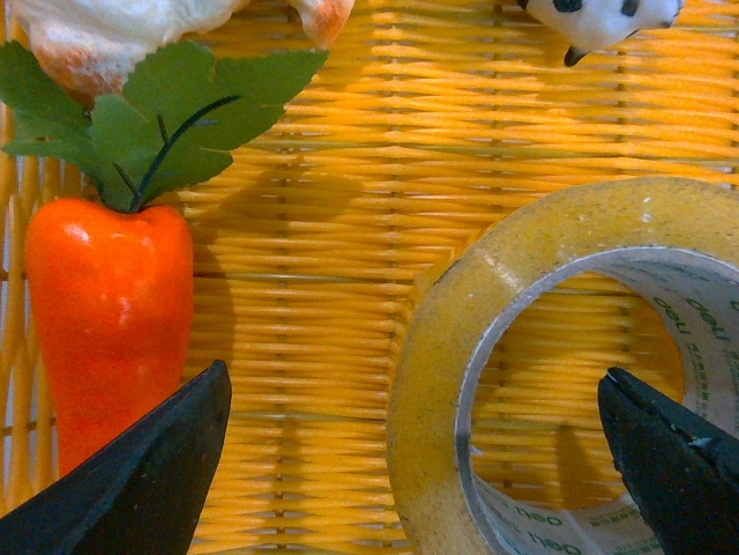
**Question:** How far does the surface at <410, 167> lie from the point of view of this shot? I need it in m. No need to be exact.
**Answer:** About 0.15 meters

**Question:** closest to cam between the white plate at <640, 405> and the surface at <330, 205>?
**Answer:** No white plate in view

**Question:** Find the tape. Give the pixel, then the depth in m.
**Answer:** <445, 347>, 0.10 meters

